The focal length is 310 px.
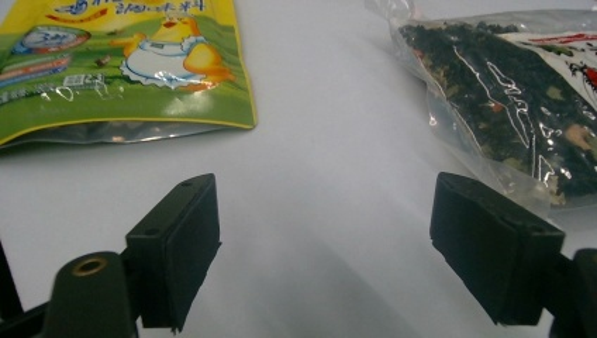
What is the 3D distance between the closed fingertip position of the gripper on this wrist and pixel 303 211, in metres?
0.035

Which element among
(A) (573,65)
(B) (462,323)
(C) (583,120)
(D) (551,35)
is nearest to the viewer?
(B) (462,323)

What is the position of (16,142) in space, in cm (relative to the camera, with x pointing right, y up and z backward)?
(-13.1, 1.2, -14.1)

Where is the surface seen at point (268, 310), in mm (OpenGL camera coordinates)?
(-11, -54, -117)

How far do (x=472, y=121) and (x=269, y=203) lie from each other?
0.380 feet

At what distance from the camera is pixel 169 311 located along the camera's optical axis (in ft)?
0.215

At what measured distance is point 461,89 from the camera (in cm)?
17.4

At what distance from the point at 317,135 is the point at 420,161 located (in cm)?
5.8

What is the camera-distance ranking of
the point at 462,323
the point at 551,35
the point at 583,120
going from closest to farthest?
the point at 462,323, the point at 583,120, the point at 551,35

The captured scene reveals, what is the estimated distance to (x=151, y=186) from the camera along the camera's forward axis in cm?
14.7

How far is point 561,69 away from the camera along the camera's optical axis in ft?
0.554

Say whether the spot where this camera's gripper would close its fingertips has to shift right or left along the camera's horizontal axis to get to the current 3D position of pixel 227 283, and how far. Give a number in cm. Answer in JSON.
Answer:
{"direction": "left", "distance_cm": 3.7}

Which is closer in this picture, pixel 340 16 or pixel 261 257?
pixel 261 257

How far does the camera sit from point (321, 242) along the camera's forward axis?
0.135 m

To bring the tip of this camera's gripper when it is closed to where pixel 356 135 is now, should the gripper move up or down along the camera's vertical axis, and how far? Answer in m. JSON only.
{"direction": "up", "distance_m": 0.025}

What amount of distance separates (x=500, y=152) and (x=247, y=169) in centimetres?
12.5

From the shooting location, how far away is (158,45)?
6.98 inches

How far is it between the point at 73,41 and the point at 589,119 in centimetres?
28.1

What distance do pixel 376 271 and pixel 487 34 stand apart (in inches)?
6.74

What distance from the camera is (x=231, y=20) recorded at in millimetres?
224

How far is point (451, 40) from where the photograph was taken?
19.3 cm

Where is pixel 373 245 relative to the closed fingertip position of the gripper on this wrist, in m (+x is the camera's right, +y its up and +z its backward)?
(0.025, -0.028, -0.023)

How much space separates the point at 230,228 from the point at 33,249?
8.0 centimetres

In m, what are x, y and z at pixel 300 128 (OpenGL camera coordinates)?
(0.001, 0.023, -0.176)

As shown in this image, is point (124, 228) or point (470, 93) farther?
point (470, 93)

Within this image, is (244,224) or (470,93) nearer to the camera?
(244,224)

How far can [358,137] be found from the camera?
0.175m
